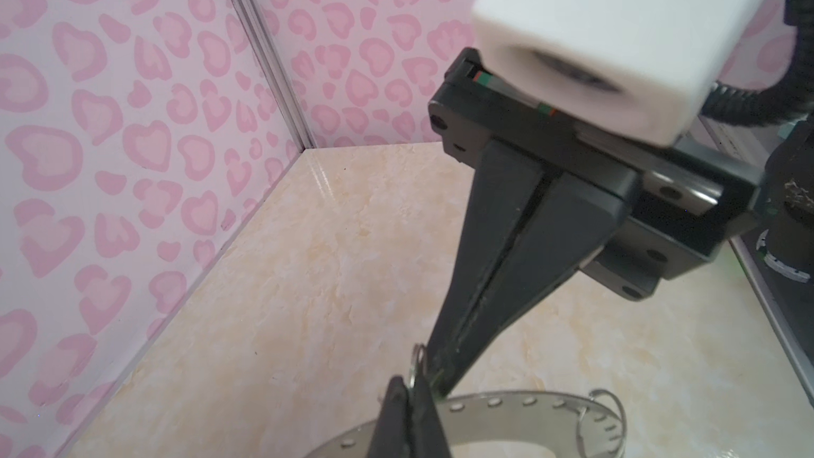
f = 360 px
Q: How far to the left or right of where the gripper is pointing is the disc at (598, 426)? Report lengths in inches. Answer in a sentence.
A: Measured sideways from the fingers, the position of the disc at (598, 426) is 2.2 inches to the right.
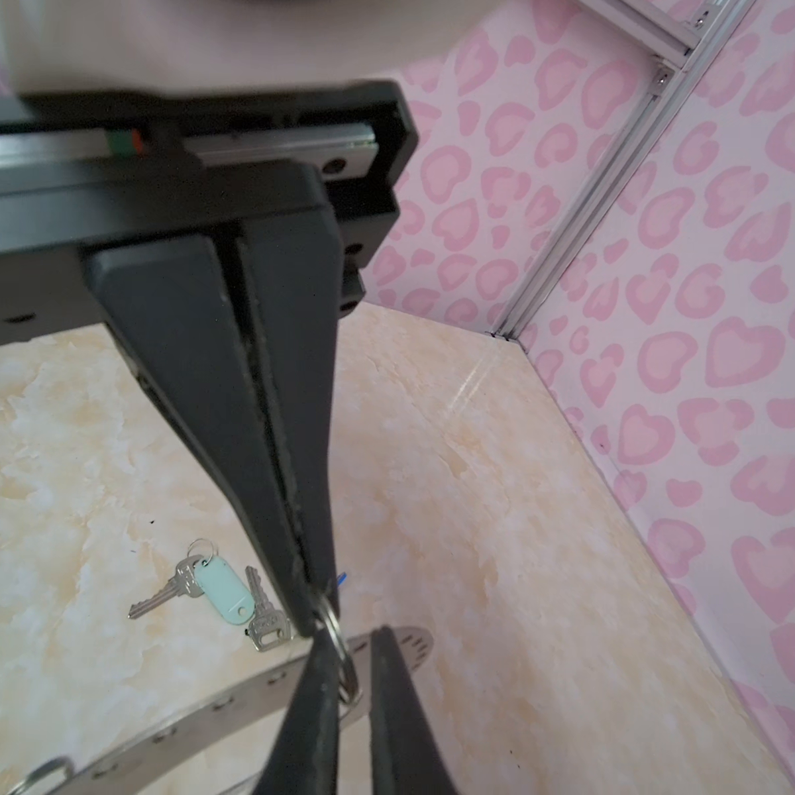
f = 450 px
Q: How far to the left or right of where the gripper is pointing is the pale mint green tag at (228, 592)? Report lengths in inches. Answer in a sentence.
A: Measured sideways from the fingers, the position of the pale mint green tag at (228, 592) is 3.3 inches to the left.
